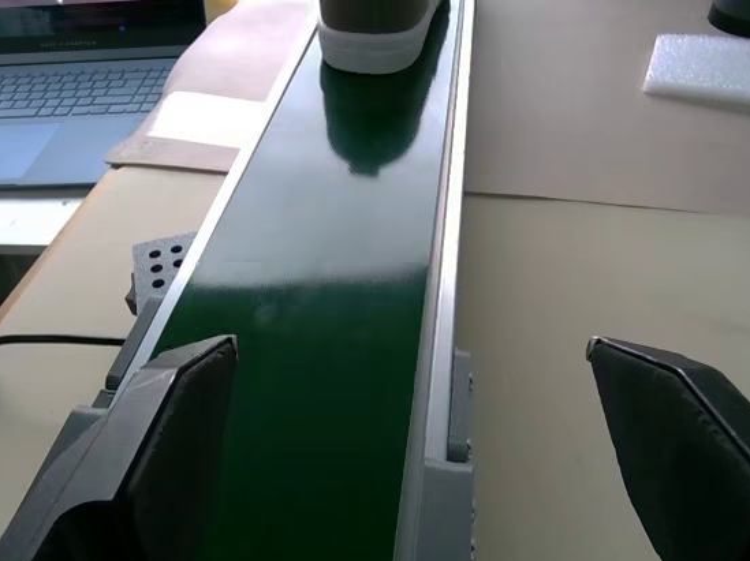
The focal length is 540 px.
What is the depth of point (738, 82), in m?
0.356
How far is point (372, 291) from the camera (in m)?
0.171
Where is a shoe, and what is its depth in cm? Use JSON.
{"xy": [375, 37], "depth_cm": 25.4}
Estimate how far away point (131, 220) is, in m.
0.282
